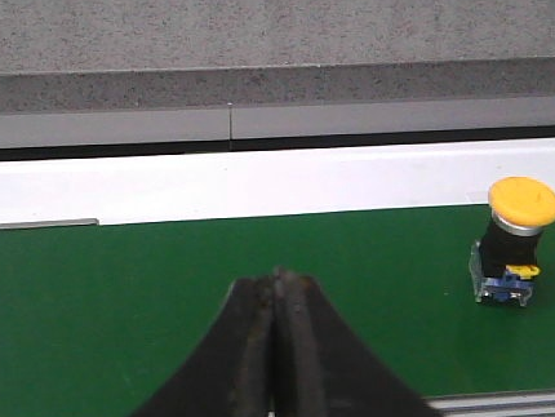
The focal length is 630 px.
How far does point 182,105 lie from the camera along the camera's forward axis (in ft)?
1.896

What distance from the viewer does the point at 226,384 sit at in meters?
0.076

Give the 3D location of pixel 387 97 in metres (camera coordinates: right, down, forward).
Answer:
(0.103, -0.104, 0.590)

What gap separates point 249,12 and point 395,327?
0.383m

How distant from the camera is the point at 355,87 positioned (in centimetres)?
57.9

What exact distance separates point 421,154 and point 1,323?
0.406m

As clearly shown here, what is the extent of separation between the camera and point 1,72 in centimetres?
54.2

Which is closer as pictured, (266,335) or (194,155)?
(266,335)

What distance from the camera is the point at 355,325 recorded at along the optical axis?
0.383 meters

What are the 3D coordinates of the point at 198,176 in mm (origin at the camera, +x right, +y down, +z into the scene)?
(-74, -30, 593)

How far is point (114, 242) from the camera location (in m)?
0.432

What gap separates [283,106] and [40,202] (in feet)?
0.771

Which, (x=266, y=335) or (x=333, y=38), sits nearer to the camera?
(x=266, y=335)

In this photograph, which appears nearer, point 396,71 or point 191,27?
point 396,71

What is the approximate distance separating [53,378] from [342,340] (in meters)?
0.306

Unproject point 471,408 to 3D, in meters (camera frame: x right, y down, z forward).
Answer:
(0.105, 0.108, 0.354)

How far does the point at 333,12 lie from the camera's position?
0.638 metres

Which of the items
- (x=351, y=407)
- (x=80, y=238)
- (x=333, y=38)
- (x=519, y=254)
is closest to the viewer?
(x=351, y=407)

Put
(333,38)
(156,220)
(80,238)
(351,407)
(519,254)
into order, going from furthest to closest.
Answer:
1. (333,38)
2. (156,220)
3. (80,238)
4. (519,254)
5. (351,407)

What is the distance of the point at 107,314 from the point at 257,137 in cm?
28.2

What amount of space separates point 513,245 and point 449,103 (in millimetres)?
267

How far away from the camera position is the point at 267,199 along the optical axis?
570 mm

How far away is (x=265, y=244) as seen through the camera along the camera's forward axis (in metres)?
0.433
